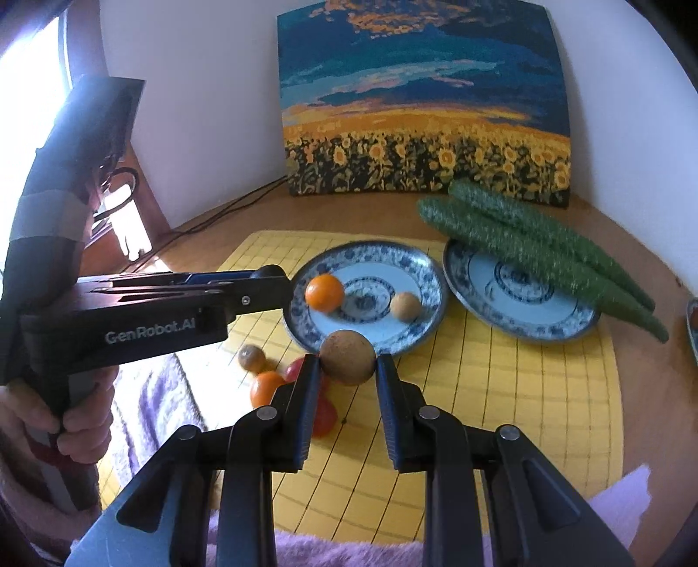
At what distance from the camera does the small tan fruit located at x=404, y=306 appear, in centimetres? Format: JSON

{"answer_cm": 20.9}

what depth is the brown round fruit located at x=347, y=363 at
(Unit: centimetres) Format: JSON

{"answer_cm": 11.1}

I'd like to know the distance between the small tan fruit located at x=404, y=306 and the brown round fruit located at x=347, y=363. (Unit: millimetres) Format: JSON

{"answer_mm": 109}

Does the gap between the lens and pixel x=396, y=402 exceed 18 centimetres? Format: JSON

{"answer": false}

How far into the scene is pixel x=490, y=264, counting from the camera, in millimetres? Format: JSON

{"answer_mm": 249}

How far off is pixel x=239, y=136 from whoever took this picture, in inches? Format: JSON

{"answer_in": 17.5}

